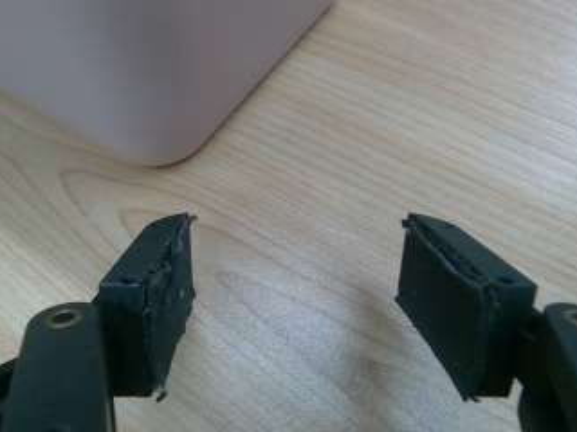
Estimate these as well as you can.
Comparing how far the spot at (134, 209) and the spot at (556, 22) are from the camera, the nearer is the spot at (134, 209).
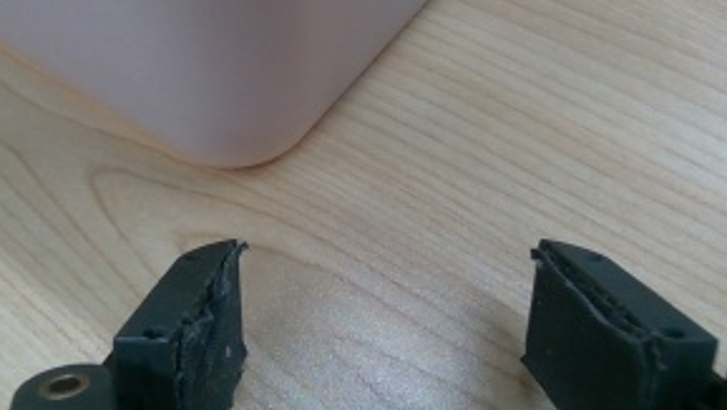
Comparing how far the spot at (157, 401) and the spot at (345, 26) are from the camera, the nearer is the spot at (157, 401).
